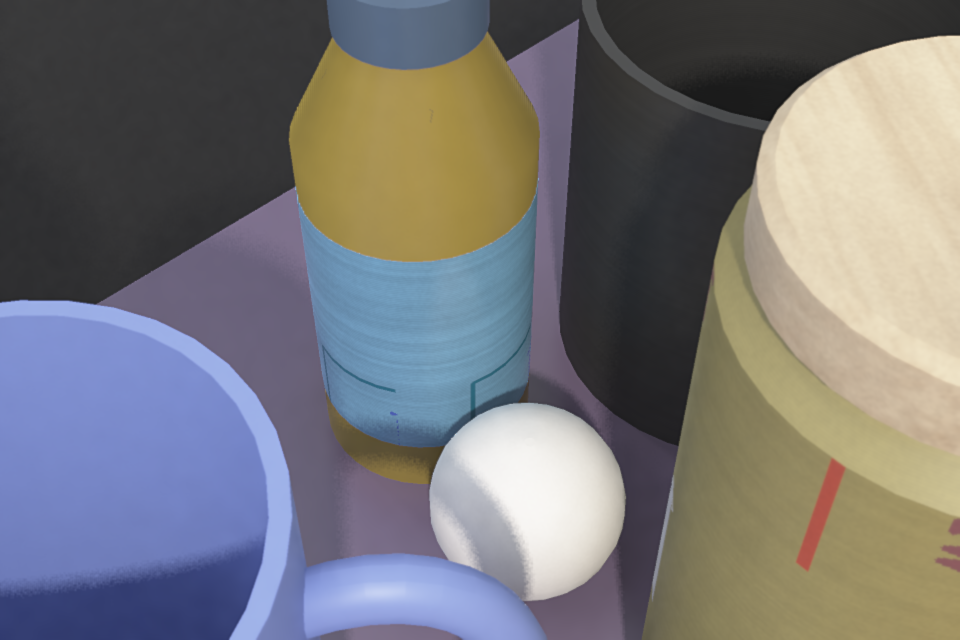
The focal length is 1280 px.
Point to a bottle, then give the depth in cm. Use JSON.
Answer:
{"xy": [416, 226], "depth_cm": 24.6}

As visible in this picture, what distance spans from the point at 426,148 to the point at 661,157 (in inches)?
1.97

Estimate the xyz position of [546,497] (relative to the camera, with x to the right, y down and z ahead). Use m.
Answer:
(0.013, 0.036, 0.260)

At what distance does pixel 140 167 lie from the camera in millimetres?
743

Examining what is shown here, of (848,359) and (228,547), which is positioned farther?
(228,547)

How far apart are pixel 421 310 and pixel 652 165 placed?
5.6 centimetres

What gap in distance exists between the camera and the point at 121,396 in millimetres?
204

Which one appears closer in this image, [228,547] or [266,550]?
[266,550]

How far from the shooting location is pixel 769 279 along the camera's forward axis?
0.520 ft

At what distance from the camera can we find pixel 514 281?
27.2cm

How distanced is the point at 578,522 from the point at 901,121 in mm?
121

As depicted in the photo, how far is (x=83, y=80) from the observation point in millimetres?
680

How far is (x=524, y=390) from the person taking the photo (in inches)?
12.18

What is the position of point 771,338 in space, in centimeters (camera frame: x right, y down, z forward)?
(3.7, 0.2, 16.3)

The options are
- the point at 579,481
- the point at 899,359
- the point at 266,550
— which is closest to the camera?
the point at 899,359

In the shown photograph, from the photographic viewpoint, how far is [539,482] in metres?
0.26

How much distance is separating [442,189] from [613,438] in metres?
0.10

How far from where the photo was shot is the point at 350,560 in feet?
0.59
